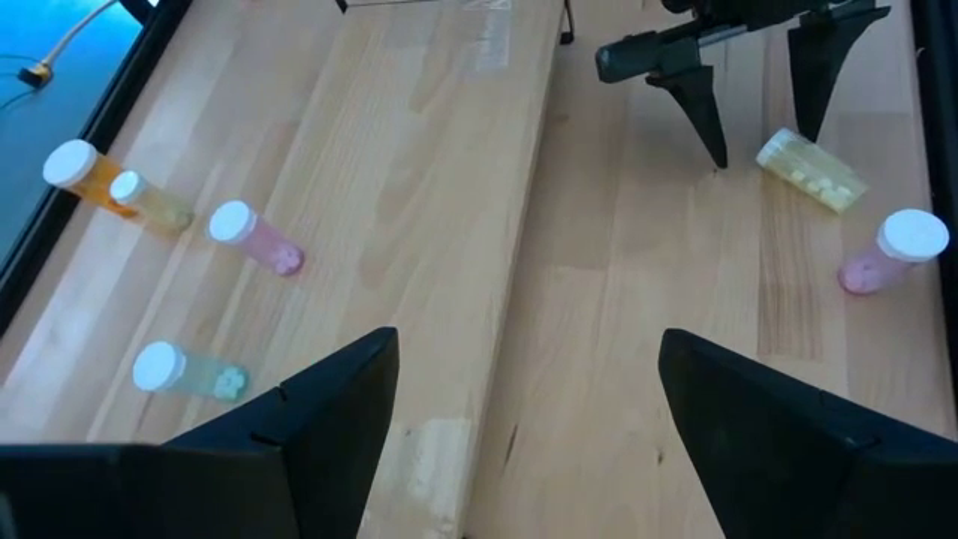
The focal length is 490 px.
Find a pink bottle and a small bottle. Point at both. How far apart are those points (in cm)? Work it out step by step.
Pink bottle: at (241, 229), depth ≈ 28.3 cm
Small bottle: at (913, 232), depth ≈ 23.8 cm
Offset across the image ≈ 35.5 cm
Depth offset = 28.3 - 23.8 = 4.5 cm
Straight-line distance = √(offset across the image² + depth offset²) = √(35.5² + 4.5²) = 35.8 cm
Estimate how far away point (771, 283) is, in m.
0.30
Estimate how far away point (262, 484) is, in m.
0.06
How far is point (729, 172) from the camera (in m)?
0.34
